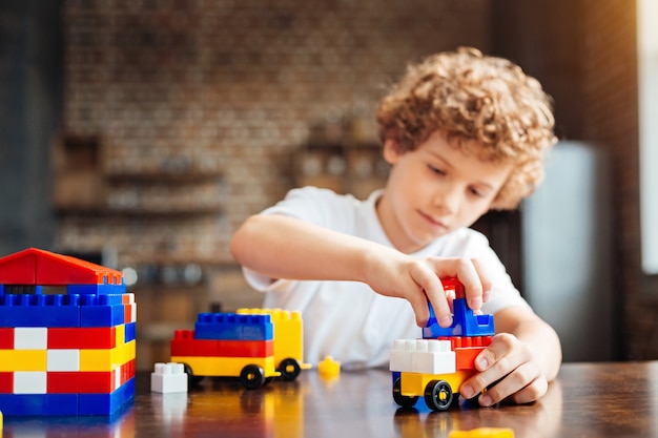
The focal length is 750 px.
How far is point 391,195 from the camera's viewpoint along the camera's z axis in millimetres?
1602

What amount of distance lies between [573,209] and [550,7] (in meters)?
1.48

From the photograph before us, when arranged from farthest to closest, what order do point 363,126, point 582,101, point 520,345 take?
point 363,126
point 582,101
point 520,345

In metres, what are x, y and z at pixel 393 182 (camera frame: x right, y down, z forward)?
(0.14, -0.08, 1.58)

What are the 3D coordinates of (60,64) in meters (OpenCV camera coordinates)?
(-2.08, -1.20, 5.81)

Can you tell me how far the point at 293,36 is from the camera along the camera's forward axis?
5973mm

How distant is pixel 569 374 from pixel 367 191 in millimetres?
4515

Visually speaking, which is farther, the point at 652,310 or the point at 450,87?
the point at 652,310

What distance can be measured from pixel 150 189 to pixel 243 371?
5.02 m

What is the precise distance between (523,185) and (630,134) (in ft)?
7.82

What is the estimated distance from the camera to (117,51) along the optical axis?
5.91 metres

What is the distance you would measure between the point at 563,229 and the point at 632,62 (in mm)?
901

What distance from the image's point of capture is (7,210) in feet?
15.5

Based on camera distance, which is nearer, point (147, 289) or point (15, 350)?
point (15, 350)

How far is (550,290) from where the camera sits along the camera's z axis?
142 inches

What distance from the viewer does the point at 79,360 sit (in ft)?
2.32

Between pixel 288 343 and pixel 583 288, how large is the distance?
9.54 ft

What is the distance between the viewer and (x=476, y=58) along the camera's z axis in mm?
1699

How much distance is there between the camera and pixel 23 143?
4.93 m

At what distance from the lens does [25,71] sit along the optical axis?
4.86 m

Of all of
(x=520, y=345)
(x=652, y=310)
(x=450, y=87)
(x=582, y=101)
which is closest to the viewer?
(x=520, y=345)

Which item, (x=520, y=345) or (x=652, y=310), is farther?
(x=652, y=310)

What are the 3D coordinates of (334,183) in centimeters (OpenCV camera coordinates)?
(4, -27, 564)
